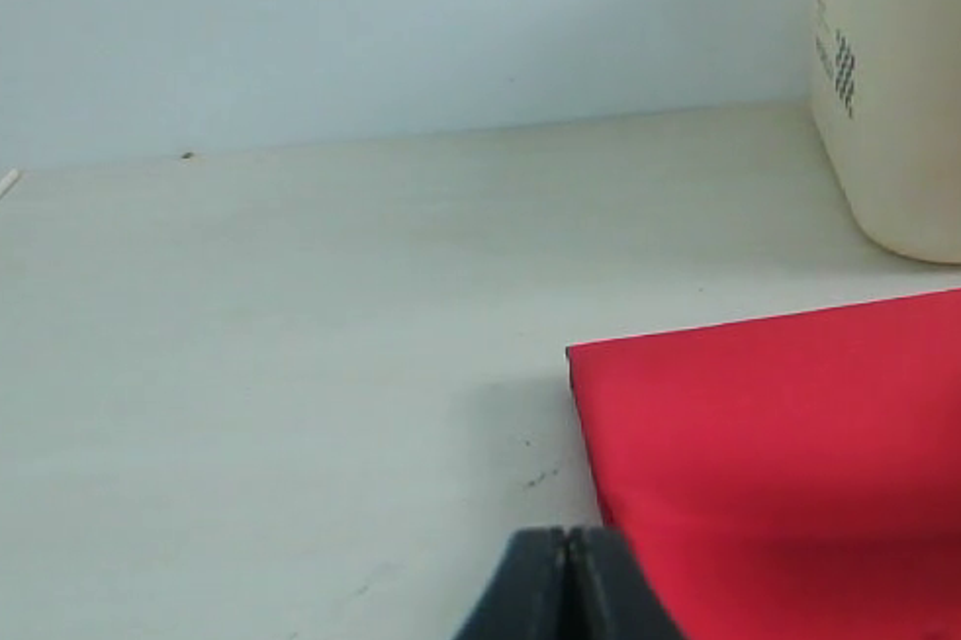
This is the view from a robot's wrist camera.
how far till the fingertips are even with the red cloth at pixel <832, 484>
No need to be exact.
approx. 21 centimetres
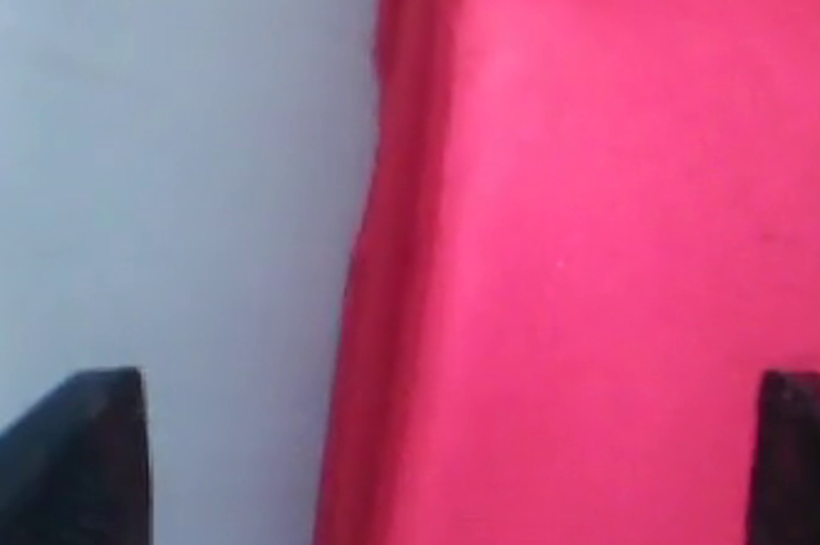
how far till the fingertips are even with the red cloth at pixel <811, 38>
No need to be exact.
approx. 7 centimetres
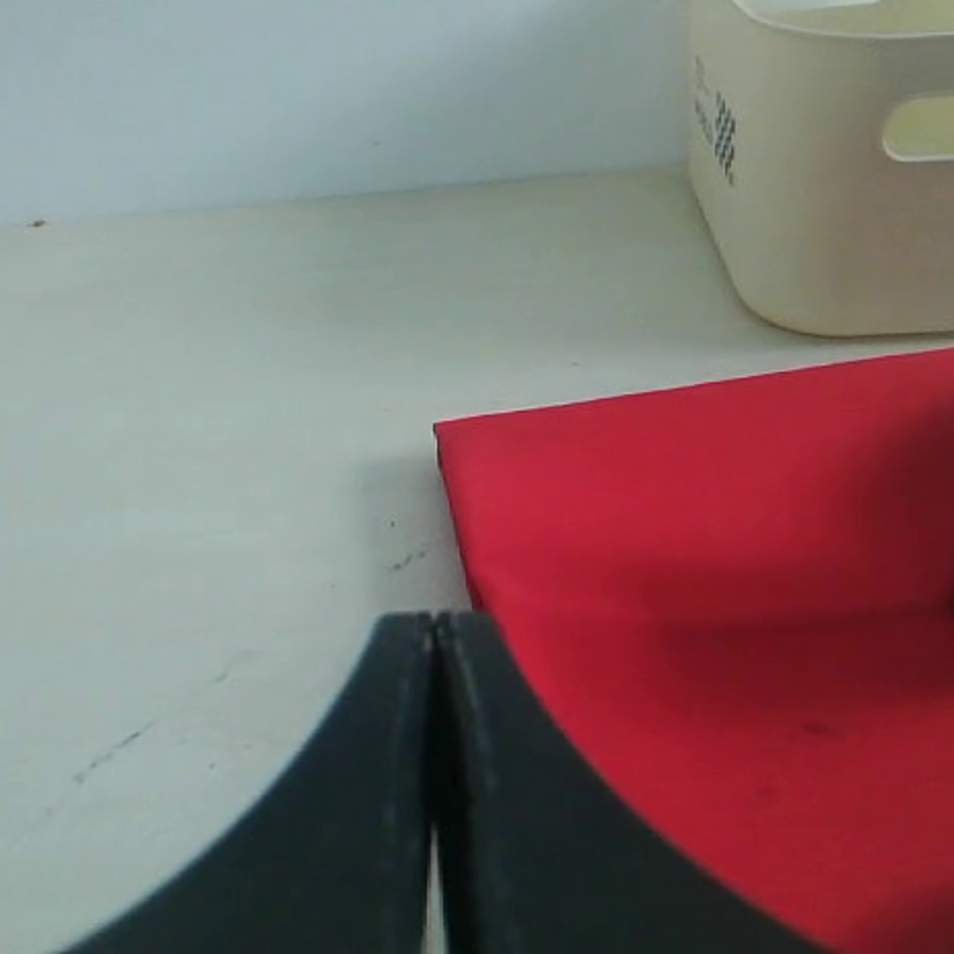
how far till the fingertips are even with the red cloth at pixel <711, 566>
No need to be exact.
approx. 21 centimetres
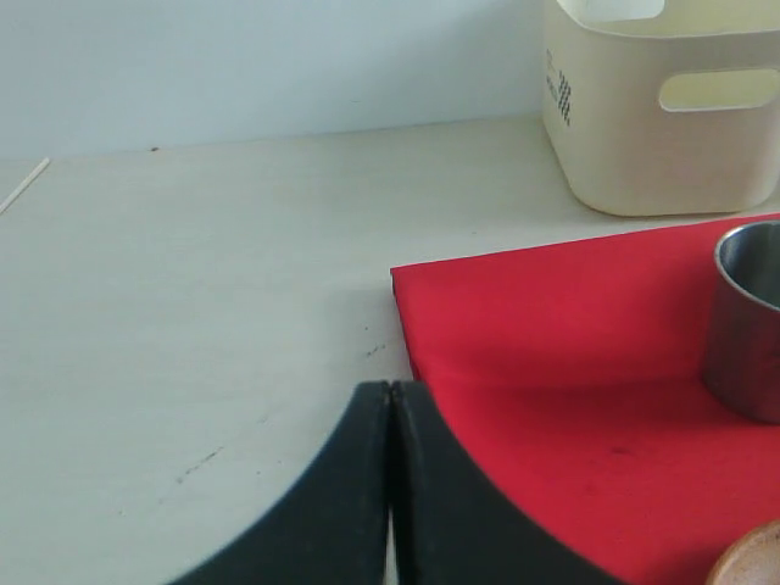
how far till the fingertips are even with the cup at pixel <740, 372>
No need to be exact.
approx. 16 centimetres
